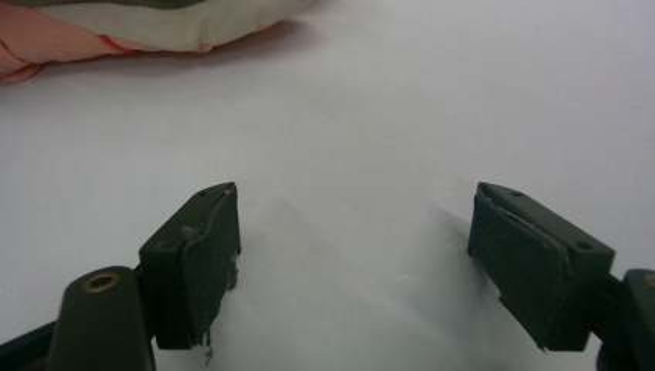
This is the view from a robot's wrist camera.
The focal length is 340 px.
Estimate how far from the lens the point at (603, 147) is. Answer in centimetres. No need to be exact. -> 14 centimetres.
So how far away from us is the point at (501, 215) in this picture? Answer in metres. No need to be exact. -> 0.08 metres.
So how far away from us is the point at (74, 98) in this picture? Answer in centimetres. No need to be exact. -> 14 centimetres.
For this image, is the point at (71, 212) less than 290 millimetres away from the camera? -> Yes.
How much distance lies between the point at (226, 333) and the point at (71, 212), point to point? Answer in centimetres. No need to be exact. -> 7 centimetres.
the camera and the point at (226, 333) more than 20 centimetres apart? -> No.
